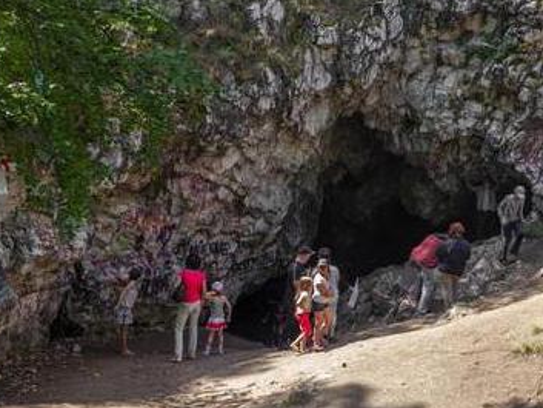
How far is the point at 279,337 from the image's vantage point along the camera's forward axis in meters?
15.9

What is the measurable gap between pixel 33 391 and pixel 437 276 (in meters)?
6.29

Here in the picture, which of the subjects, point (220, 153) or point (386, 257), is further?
point (386, 257)

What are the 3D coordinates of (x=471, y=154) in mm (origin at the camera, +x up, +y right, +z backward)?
(1081, 4421, -15710)

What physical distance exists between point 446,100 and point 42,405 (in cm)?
1008

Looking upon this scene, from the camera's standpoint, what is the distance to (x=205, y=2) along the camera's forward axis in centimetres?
1506

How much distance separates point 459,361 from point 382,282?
684 centimetres

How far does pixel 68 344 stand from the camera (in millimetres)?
12797

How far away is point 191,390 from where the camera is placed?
10125 millimetres

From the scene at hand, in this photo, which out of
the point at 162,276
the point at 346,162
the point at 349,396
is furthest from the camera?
the point at 346,162

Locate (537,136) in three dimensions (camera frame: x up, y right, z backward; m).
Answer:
(1.38, 5.45, -14.37)

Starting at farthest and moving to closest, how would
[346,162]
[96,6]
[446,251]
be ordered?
[346,162]
[446,251]
[96,6]

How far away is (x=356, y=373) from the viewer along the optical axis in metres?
9.08

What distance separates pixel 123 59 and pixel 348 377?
4.90 m

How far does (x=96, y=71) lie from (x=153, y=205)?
27.5 ft

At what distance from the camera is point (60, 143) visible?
18.6 feet

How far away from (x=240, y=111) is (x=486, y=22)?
18.9 feet

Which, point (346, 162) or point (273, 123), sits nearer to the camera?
point (273, 123)

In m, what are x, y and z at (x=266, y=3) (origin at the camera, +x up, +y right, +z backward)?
(4.21, -0.09, -15.25)

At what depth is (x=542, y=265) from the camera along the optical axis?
12354 mm

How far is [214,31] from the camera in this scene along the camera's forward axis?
48.6ft

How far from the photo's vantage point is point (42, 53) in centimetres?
581

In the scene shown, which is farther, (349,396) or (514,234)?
(514,234)
